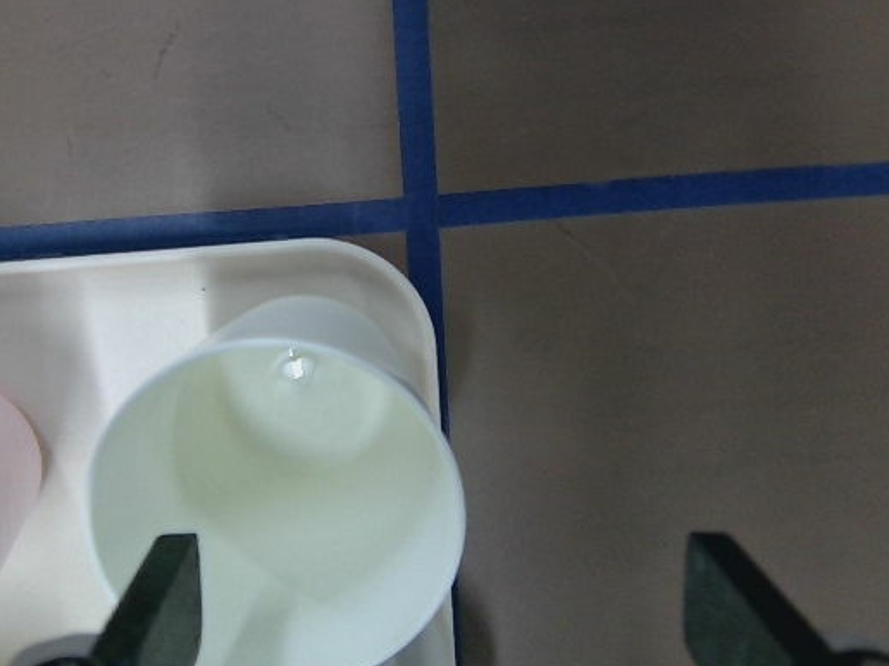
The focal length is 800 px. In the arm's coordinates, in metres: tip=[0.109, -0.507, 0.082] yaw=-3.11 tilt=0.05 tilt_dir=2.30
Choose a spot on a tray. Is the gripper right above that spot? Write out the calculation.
Tray: pixel (68, 333)
Going straight down, the gripper lands at: (446, 531)
Offset right in the image ≈ -0.104 m
Offset up in the image ≈ 0.028 m
Image right, in the arm's axes = (cos(yaw), sin(yaw)) = (cos(-3.11), sin(-3.11)) = (-1.000, -0.032)
Image up, in the arm's axes = (-sin(yaw), cos(yaw)) = (0.032, -1.000)
Move = offset right × image right + offset up × image up = -0.104 × (-1.000, -0.032) + 0.028 × (0.032, -1.000) = (0.105, -0.025) m
Target = tip + move = (0.109, -0.507) + (0.105, -0.025) = (0.214, -0.532) m
Distance to move = √(0.105² + (-0.025)²) = 0.108 m
Lined up (within 0.02 m)? 0.108 ≥ 0.02, so no
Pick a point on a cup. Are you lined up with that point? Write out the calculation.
Cup: pixel (286, 444)
Going straight down, the gripper lands at: (446, 531)
Offset right in the image ≈ -0.042 m
Offset up in the image ≈ -0.010 m (measured in the arm's xy plane; from this camera angle, the point appears above the landing spot)
Image right, in the arm's axes = (cos(yaw), sin(yaw)) = (cos(-3.11), sin(-3.11)) = (-1.000, -0.032)
Image up, in the arm's axes = (-sin(yaw), cos(yaw)) = (0.032, -1.000)
Move = offset right × image right + offset up × image up = -0.042 × (-1.000, -0.032) + (-0.010) × (0.032, -1.000) = (0.042, 0.011) m
Target = tip + move = (0.109, -0.507) + (0.042, 0.011) = (0.151, -0.496) m
Distance to move = √(0.042² + 0.011²) = 0.043 m
Lined up (within 0.02 m)? 0.043 ≥ 0.02, so no
